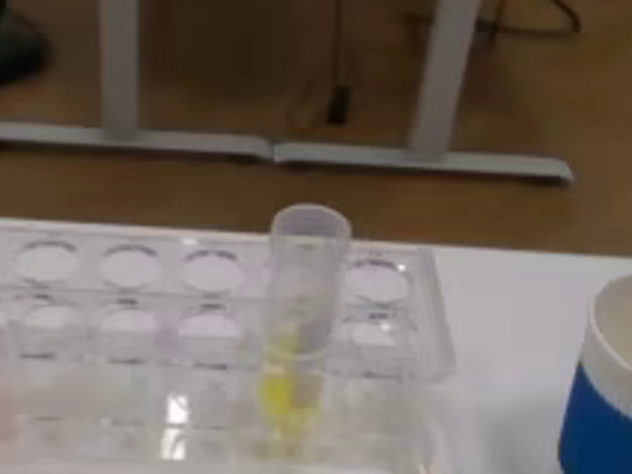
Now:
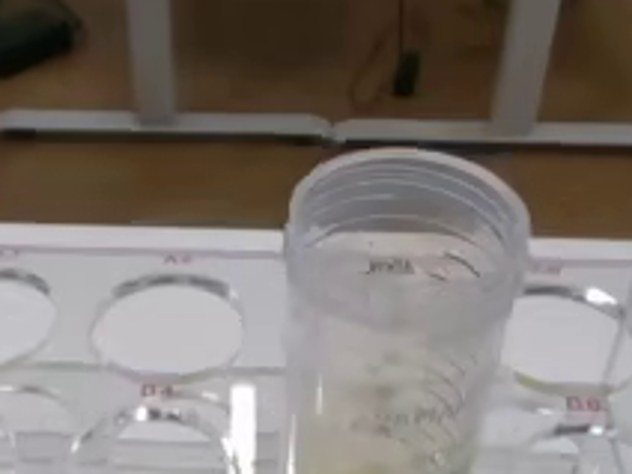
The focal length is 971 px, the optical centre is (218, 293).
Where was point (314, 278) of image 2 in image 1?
[278, 247]
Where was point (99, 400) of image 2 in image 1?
[182, 301]
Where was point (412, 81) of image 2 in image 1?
[344, 111]
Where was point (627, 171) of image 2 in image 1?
[521, 196]
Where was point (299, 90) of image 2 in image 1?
[245, 115]
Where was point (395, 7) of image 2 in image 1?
[331, 43]
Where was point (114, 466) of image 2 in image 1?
[187, 330]
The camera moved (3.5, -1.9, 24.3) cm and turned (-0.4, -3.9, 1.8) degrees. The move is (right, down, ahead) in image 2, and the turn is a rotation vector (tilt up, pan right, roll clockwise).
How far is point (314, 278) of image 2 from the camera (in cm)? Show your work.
In image 1: (278, 247)
Lens distortion: small
Corrected for the turn = (278, 247) rotated by (0.4, 3.9, -1.8) degrees = (343, 237)
Shift in y = 237 - 278 = -41 px
Pixels from centre = 237 - 293 = -56 px
Depth = (focal length × move down - pixels from centre × move ahead) / shift = (971 × (-1.9) - (-56) × 24.3) / (-41) = (-1844.9 - (-1360.8)) / (-41) = -484.1 / (-41) = 11.8 cm
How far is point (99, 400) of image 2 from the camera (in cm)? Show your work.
In image 1: (182, 301)
Lens distortion: small
Corrected for the turn = (182, 301) rotated by (0.4, 3.9, -1.8) degrees = (248, 294)
Shift in x = 248 - 99 = 149 px
Pixels from centre = 248 - 218 = 30 px
Depth = (focal length × move right - pixels from centre × move ahead) / shift = (971 × 3.5 - 30 × 24.3) / 149 = (3398.5 - 729) / 149 = 2669.5 / 149 = 17.9 cm
